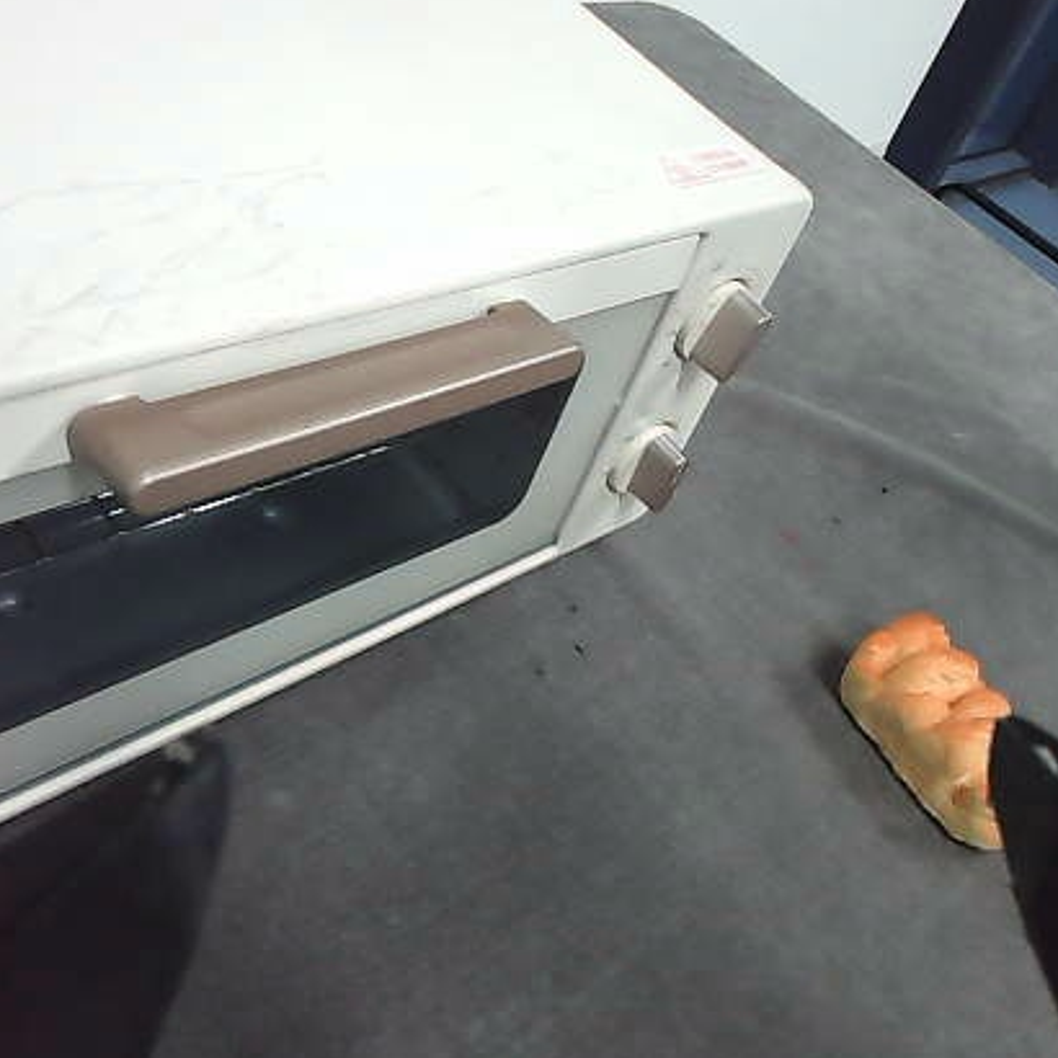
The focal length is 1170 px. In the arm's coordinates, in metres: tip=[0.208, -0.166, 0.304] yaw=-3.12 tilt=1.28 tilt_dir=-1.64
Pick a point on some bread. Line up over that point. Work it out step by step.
Bread: pixel (935, 723)
Where the gripper would land: below the image
Gap right in the image ≈ 0.216 m
Gap up in the image ≈ 0.250 m
Image right, in the arm's axes = (cos(yaw), sin(yaw)) = (cos(-3.12), sin(-3.12)) = (-1.000, -0.022)
Image up, in the arm's axes = (-sin(yaw), cos(yaw)) = (0.022, -1.000)
Move = gap right * image right + gap up * image up = 0.216 * (-1.000, -0.022) + 0.250 * (0.022, -1.000) = (-0.210, -0.255) m
Target = tip + move = (0.208, -0.166) + (-0.210, -0.255) = (-0.002, -0.421) m
Distance to move = sqrt((-0.210)^2 + (-0.255)^2) = 0.330 m
Lined up already (within 0.02 m)? 0.330 >= 0.02, so no
